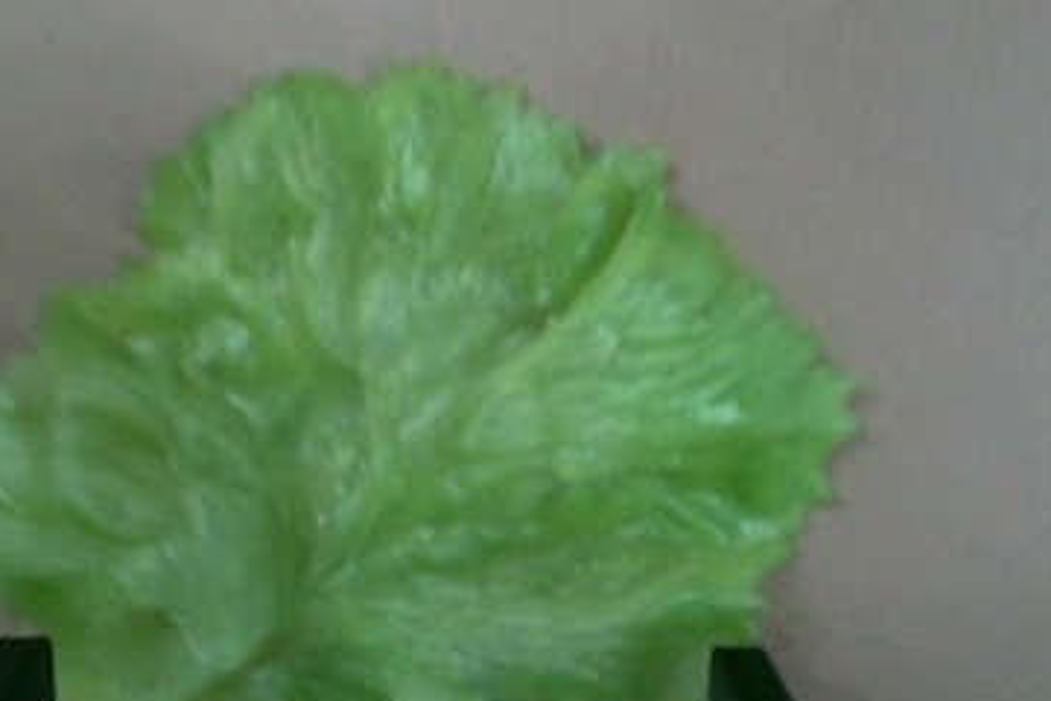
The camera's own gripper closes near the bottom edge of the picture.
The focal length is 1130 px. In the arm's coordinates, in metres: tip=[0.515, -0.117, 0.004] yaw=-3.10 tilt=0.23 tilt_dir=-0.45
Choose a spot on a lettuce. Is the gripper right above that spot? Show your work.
Lettuce: at (383, 500)
Going straight down, the gripper lands at: (391, 669)
Gap right in the image ≈ -0.001 m
Gap up in the image ≈ 0.025 m
Image right, in the arm's axes = (cos(yaw), sin(yaw)) = (cos(-3.10), sin(-3.10)) = (-0.999, -0.042)
Image up, in the arm's axes = (-sin(yaw), cos(yaw)) = (0.042, -0.999)
Move = gap right × image right + gap up × image up = -0.001 × (-0.999, -0.042) + 0.025 × (0.042, -0.999) = (0.002, -0.025) m
New position = tip + move = (0.515, -0.117) + (0.002, -0.025) = (0.517, -0.142) m
Length of the move = √(0.002² + (-0.025)²) = 0.025 m
Lined up (within 0.02 m)? 0.025 ≥ 0.02, so no
